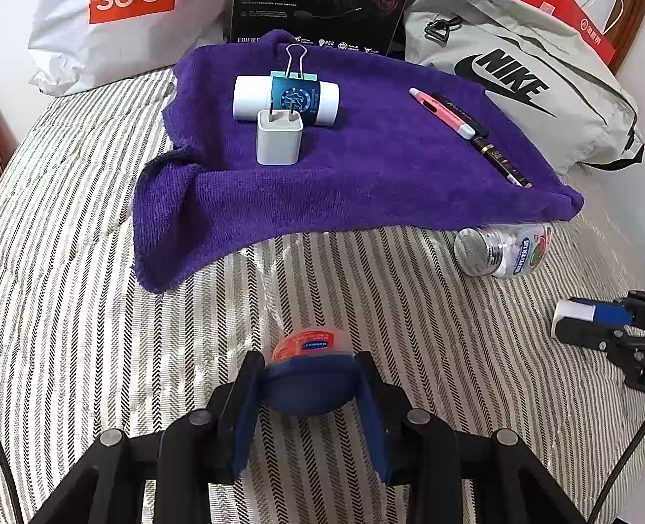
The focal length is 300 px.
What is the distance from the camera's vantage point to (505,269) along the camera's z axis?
168mm

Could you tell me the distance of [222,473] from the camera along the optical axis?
0.057 m

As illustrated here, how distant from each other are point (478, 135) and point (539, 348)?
22.2 centimetres

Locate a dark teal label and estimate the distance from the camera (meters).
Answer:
(286, 99), 0.191 meters

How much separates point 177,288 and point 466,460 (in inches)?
5.53

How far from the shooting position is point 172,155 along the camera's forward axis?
0.121 metres

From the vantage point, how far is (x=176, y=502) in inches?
1.65

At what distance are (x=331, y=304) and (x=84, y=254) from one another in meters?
0.145

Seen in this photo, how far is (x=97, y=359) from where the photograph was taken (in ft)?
0.362

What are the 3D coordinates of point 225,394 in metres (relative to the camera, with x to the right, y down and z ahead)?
(-0.032, 0.044, 0.090)

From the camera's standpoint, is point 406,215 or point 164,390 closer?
point 164,390

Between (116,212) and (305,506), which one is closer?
(305,506)

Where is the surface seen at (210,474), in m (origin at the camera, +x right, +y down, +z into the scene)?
(-0.027, 0.052, 0.058)

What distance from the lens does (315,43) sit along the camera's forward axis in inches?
12.54

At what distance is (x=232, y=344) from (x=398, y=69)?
324mm

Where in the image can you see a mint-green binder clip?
(294, 69)

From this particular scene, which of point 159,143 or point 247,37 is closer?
point 159,143

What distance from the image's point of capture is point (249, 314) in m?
0.139

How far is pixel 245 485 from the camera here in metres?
0.097

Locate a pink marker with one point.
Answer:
(441, 111)

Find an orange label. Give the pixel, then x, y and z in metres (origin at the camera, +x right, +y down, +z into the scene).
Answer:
(296, 343), at (-0.010, 0.031, 0.113)

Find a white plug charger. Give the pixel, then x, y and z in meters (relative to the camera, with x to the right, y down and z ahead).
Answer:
(279, 138), at (-0.025, -0.075, 0.172)

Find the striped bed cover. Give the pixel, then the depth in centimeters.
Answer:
[66,335], 10.9 centimeters
